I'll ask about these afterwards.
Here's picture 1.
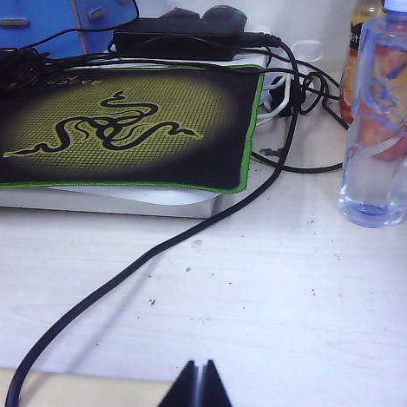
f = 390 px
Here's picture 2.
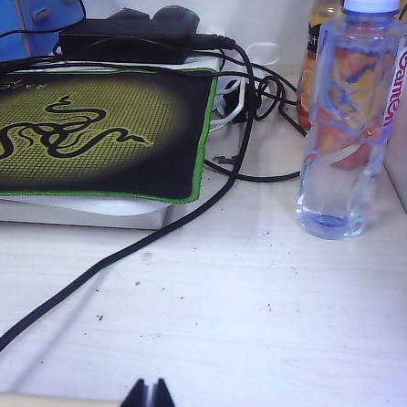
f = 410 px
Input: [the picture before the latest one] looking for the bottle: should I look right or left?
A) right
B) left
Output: A)
